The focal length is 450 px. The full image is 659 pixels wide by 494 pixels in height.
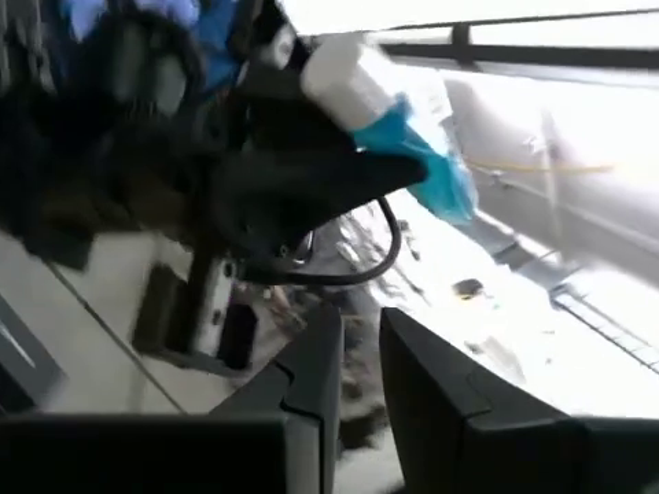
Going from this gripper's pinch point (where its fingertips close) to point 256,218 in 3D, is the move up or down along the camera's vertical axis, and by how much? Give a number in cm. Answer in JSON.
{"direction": "up", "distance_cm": 3.0}

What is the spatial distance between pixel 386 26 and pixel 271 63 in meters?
2.539

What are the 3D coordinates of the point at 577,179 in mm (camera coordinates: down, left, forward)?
(-456, -1660, 3012)

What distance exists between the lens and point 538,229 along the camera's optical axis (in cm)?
376.9

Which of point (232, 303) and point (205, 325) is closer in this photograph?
point (205, 325)

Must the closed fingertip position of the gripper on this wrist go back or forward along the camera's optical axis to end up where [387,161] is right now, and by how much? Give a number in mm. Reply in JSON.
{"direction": "forward", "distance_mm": 55}

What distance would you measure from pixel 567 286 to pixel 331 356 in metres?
4.123

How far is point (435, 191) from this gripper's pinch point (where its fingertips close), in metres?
0.086

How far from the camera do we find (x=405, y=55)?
2314mm

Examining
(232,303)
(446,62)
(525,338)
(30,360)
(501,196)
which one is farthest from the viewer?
(525,338)

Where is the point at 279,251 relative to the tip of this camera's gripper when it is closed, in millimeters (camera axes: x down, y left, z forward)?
(-17, 30, 89)

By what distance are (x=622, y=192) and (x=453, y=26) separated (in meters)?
1.624

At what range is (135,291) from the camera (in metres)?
3.685

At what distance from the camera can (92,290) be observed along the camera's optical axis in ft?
9.889

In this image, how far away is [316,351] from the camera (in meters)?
0.079

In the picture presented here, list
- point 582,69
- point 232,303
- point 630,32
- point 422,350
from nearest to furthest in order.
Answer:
point 422,350 < point 232,303 < point 630,32 < point 582,69

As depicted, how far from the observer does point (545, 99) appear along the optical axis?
9.244 ft

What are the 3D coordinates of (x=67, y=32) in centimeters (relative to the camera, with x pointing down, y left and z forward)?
(-45.3, 55.1, 91.9)

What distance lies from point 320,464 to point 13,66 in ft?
1.054

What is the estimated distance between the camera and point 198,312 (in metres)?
0.175

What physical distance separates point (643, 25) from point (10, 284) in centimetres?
274.7

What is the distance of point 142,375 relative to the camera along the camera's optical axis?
10.114 feet

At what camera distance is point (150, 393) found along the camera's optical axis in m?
3.063

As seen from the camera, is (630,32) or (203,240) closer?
(203,240)

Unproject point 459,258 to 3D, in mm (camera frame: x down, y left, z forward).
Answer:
(130, -1443, 5003)

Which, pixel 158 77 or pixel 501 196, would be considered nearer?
pixel 158 77

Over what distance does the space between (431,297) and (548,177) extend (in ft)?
7.969
